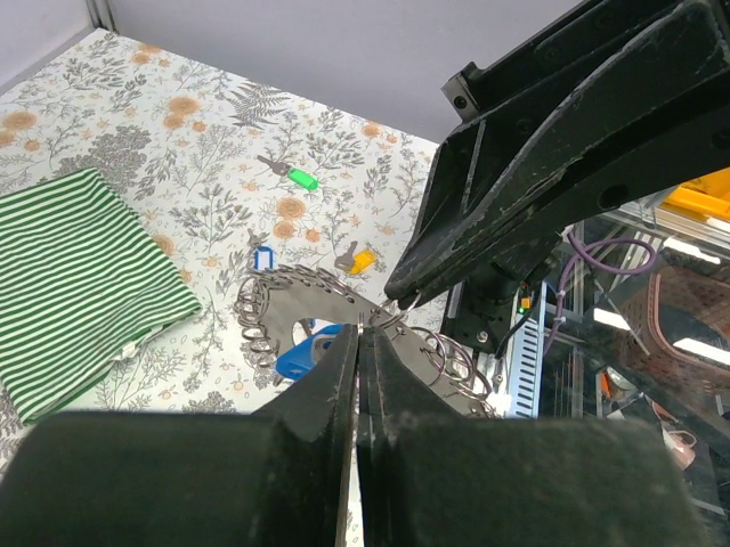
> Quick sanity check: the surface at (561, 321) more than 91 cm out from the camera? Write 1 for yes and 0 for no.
0
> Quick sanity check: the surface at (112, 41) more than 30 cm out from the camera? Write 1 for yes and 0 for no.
1
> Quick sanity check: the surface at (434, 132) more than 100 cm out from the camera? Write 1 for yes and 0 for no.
0
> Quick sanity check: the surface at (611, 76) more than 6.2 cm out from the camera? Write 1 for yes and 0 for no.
1
